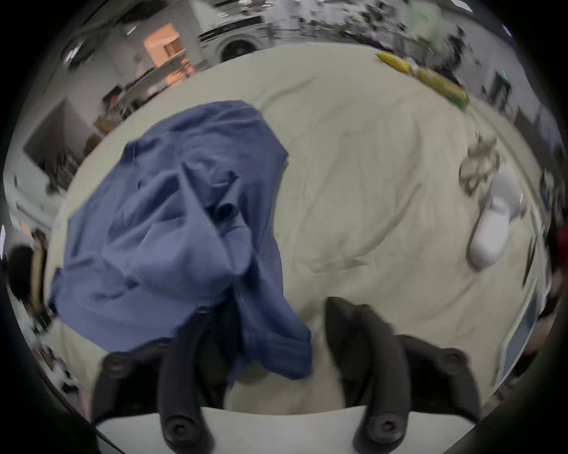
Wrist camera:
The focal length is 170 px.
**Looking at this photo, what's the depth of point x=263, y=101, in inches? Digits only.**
7.2

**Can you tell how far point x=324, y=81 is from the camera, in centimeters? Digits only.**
19.4

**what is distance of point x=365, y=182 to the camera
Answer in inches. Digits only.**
4.7

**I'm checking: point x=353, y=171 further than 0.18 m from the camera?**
no

